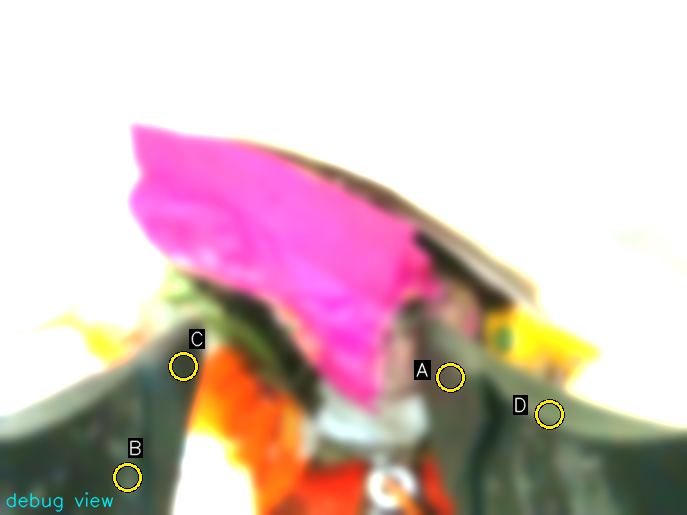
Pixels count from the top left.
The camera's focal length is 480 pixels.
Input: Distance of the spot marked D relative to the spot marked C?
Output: 9.0 cm
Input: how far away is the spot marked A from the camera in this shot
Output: 10.8 cm
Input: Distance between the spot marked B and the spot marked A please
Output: 6.9 cm
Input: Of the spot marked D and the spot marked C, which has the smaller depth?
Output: the spot marked D
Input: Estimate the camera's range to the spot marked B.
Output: 8.8 cm
